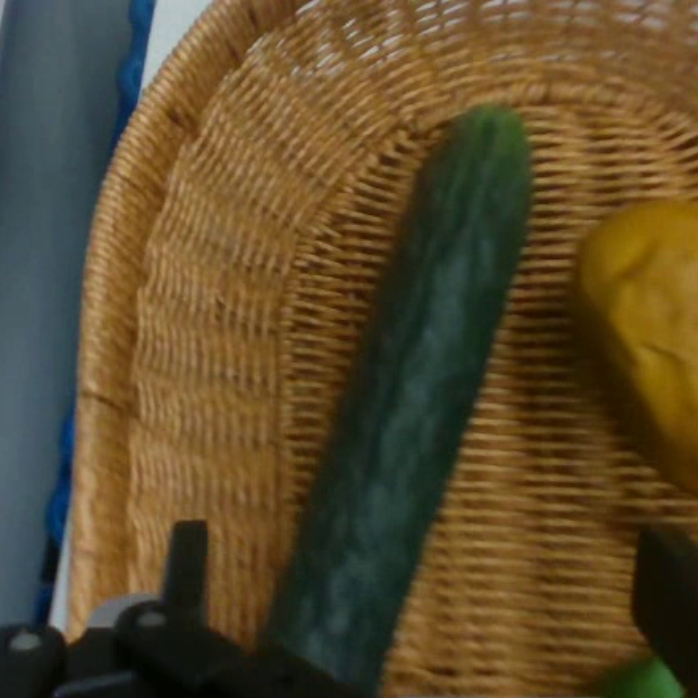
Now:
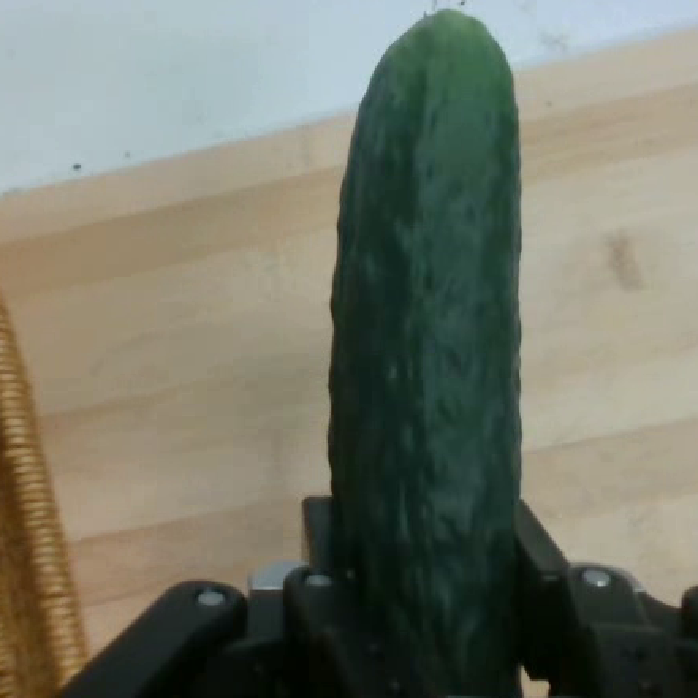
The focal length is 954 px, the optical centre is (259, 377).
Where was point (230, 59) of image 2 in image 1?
out of view
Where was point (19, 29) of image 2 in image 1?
out of view
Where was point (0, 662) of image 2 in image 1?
out of view
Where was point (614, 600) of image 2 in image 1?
on the gripper
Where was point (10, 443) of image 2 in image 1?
out of view
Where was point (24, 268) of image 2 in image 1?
out of view
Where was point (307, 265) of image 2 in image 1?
out of view
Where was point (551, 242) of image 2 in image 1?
out of view
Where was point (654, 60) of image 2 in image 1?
out of view
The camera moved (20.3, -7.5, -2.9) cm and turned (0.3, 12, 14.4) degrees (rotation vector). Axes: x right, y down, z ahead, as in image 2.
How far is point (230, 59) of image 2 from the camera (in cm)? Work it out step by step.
Match in image 1: out of view, so can't triangulate
Depth ~ 39.0 cm
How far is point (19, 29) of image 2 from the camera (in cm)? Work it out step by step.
Match in image 1: out of view, so can't triangulate
Depth ~ 40.4 cm
